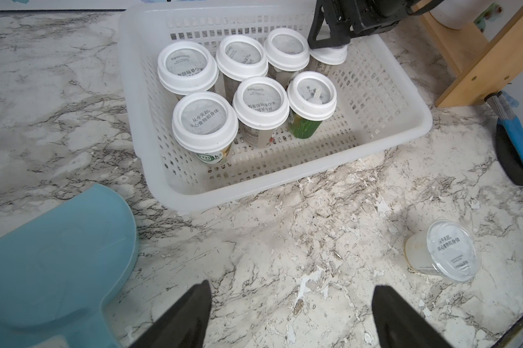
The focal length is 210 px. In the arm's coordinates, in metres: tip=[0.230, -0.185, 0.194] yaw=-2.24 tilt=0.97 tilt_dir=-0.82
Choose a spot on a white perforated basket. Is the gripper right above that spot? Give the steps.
White perforated basket: at (277, 161)
Going straight down, the gripper lands at: (259, 294)
Offset right in the image ≈ 0.017 m
Offset up in the image ≈ 0.172 m
Image right, in the arm's axes = (cos(yaw), sin(yaw)) = (cos(-2.24), sin(-2.24)) = (-0.620, -0.784)
Image up, in the arm's axes = (-sin(yaw), cos(yaw)) = (0.784, -0.620)
Move = offset right · image right + offset up · image up = 0.017 · (-0.620, -0.784) + 0.172 · (0.784, -0.620) = (0.124, -0.120) m
Target = tip + move = (0.230, -0.185) + (0.124, -0.120) = (0.354, -0.305) m
Distance to move = √(0.124² + (-0.120)²) = 0.173 m
Lined up (within 0.02 m)? 0.173 ≥ 0.02, so no
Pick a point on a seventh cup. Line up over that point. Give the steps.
Seventh cup: at (329, 56)
Going straight down, the gripper lands at: (259, 294)
Offset right in the image ≈ 0.079 m
Offset up in the image ≈ 0.297 m
Image right, in the arm's axes = (cos(yaw), sin(yaw)) = (cos(-2.24), sin(-2.24)) = (-0.620, -0.784)
Image up, in the arm's axes = (-sin(yaw), cos(yaw)) = (0.784, -0.620)
Move = offset right · image right + offset up · image up = 0.079 · (-0.620, -0.784) + 0.297 · (0.784, -0.620) = (0.184, -0.246) m
Target = tip + move = (0.230, -0.185) + (0.184, -0.246) = (0.414, -0.431) m
Distance to move = √(0.184² + (-0.246)²) = 0.307 m
Already lined up (within 0.02 m)? 0.307 ≥ 0.02, so no
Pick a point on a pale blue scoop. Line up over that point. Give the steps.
Pale blue scoop: at (51, 260)
Going straight down, the gripper lands at: (259, 294)
Offset right in the image ≈ -0.223 m
Offset up in the image ≈ 0.031 m
Image right, in the arm's axes = (cos(yaw), sin(yaw)) = (cos(-2.24), sin(-2.24)) = (-0.620, -0.784)
Image up, in the arm's axes = (-sin(yaw), cos(yaw)) = (0.784, -0.620)
Move = offset right · image right + offset up · image up = -0.223 · (-0.620, -0.784) + 0.031 · (0.784, -0.620) = (0.163, 0.156) m
Target = tip + move = (0.230, -0.185) + (0.163, 0.156) = (0.393, -0.029) m
Distance to move = √(0.163² + 0.156²) = 0.226 m
Already lined up (within 0.02 m)? 0.226 ≥ 0.02, so no
